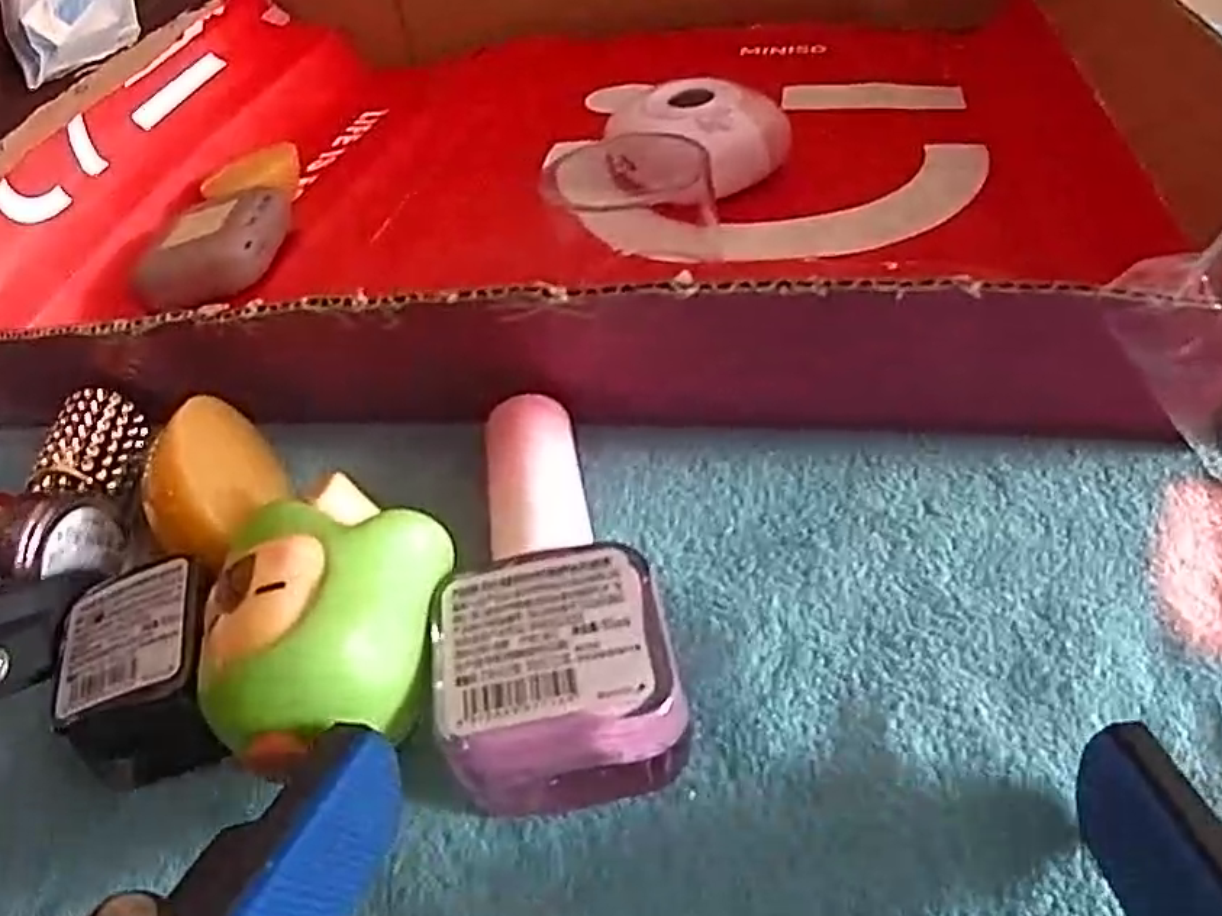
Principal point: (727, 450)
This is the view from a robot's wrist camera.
<question>Identify the green toy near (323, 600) and give its position relative to the camera as x, y, z in cm, using the axes x right, y down, z forward.</question>
<answer>(-5.7, 1.6, 11.3)</answer>
<question>Suppose the camera sits at the origin with axes x right, y down, z forward. Where, in cm, is the pink polish bottle?</question>
<answer>(-2.3, 2.7, 11.4)</answer>
